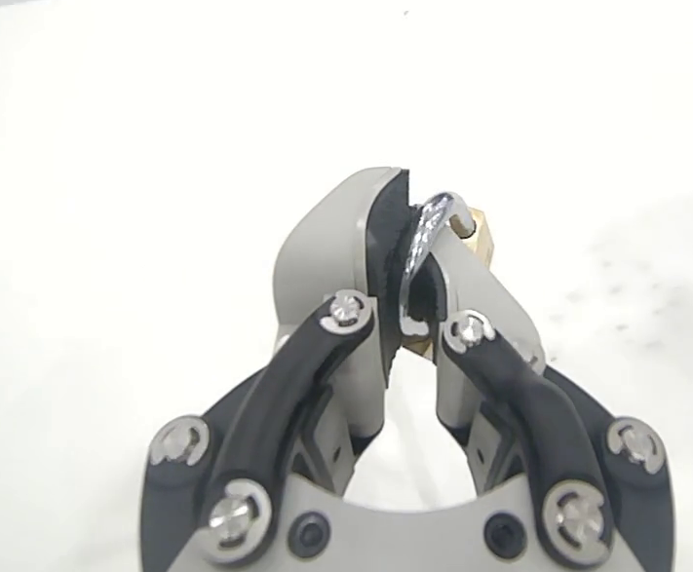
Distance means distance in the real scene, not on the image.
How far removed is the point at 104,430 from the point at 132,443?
0.016 meters

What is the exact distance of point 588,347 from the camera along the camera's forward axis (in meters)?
0.279

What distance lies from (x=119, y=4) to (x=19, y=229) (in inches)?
7.48

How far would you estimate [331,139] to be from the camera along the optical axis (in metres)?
0.321

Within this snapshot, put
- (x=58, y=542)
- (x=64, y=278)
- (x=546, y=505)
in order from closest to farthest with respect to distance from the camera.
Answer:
(x=546, y=505)
(x=58, y=542)
(x=64, y=278)

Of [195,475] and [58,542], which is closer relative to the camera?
[195,475]

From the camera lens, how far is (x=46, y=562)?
251mm

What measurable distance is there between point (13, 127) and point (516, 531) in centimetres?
37.5

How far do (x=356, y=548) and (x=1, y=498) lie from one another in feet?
0.859

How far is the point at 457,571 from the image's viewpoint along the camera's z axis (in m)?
0.068

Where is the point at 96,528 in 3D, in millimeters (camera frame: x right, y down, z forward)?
(-120, 117, 255)

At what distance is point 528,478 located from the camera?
74 millimetres

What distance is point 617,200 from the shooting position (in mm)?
311

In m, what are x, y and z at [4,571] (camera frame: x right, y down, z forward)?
(-0.161, 0.135, 0.249)

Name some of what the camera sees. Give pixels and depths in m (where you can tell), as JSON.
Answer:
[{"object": "desk", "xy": [103, 138], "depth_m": 0.316}, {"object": "shiny silver shackle", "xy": [431, 220]}, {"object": "brass lock", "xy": [484, 242]}]

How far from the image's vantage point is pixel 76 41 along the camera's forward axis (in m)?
0.339

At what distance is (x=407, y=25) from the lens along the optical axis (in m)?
0.355

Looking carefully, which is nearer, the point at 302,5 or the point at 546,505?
the point at 546,505
